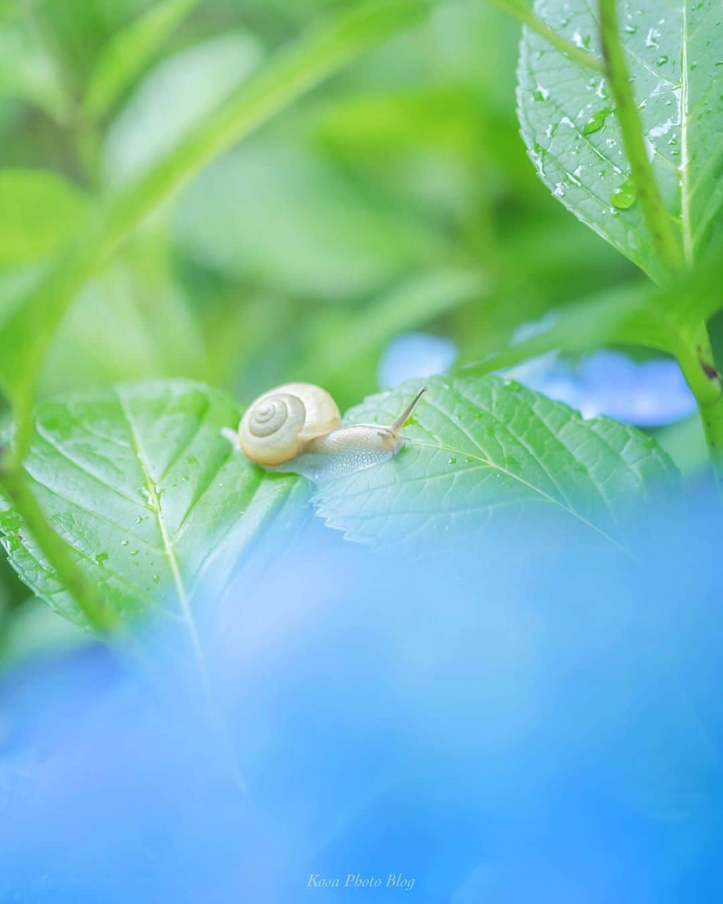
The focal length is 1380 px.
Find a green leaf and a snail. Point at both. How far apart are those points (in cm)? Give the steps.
Green leaf: at (491, 465), depth ≈ 19.0 cm
Snail: at (312, 434), depth ≈ 23.5 cm
Offset across the image ≈ 2.7 cm
Depth offset = 23.5 - 19.0 = 4.5 cm
Distance = sqrt(offset across the image^2 + depth offset^2) = sqrt(2.7^2 + 4.5^2) = 5.2 cm
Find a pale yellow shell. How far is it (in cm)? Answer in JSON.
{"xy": [286, 422], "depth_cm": 22.9}
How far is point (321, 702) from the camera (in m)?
0.167
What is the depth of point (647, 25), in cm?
19.8
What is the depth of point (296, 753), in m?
0.166
